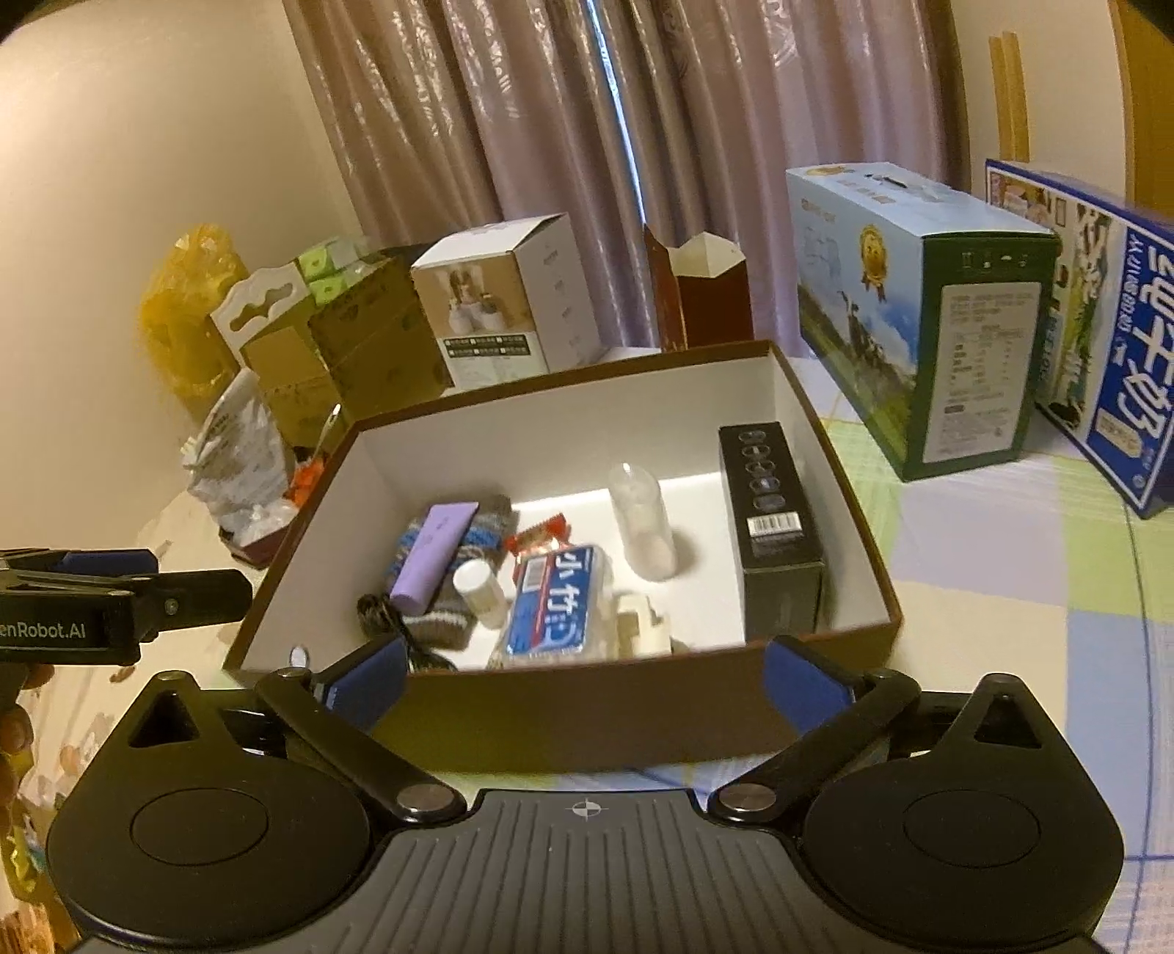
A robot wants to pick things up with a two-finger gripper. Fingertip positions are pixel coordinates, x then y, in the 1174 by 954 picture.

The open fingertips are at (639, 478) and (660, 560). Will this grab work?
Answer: Yes

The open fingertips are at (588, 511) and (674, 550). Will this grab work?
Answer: Yes

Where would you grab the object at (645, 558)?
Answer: [[602, 527], [682, 511]]

